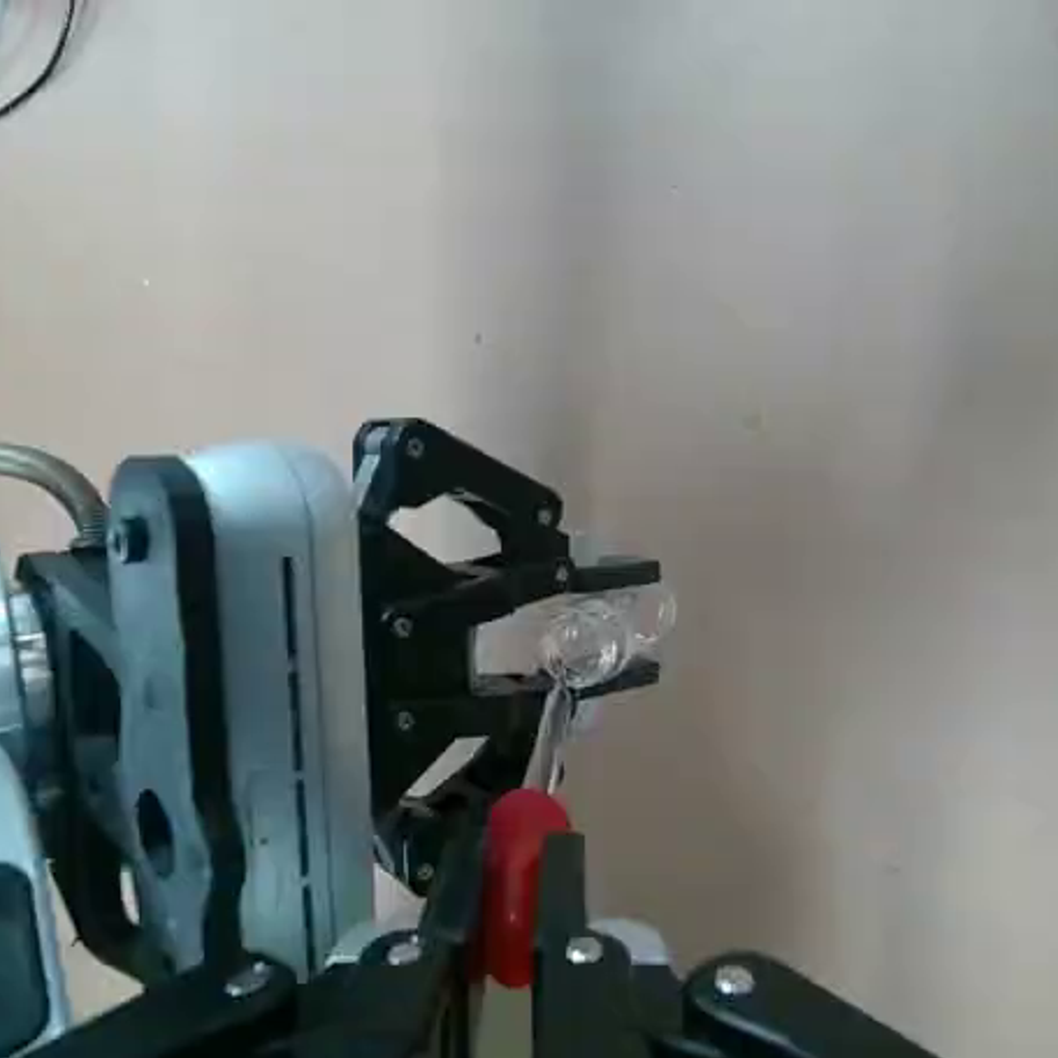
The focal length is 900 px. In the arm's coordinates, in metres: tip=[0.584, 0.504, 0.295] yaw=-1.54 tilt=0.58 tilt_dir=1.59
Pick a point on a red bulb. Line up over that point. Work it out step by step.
Red bulb: pixel (513, 864)
Spot straight below the gripper: (912, 623)
Offset right in the image: about 0.007 m (measured parallel to the ground, though from here the point appears left of the landing spot)
Offset up in the image: about 0.008 m (measured parallel to the ground, though from here the point appears below the landing spot)
Image right, in the arm's axes = (cos(yaw), sin(yaw)) = (cos(-1.54), sin(-1.54)) = (0.031, -1.000)
Image up, in the arm's axes = (-sin(yaw), cos(yaw)) = (1.000, 0.031)
Move = offset right * image right + offset up * image up = 0.007 * (0.031, -1.000) + 0.008 * (1.000, 0.031) = (0.008, -0.007) m
Target = tip + move = (0.584, 0.504) + (0.008, -0.007) = (0.592, 0.497) m
Distance to move = sqrt(0.008^2 + (-0.007)^2) = 0.011 m
Lined up already (within 0.02 m)? 0.011 < 0.02, so yes
